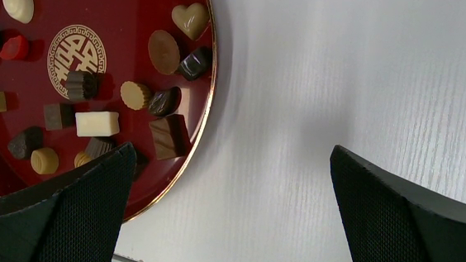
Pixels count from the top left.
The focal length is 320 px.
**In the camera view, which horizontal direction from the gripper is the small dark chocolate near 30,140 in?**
left

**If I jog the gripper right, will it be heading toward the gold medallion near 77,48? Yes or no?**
no

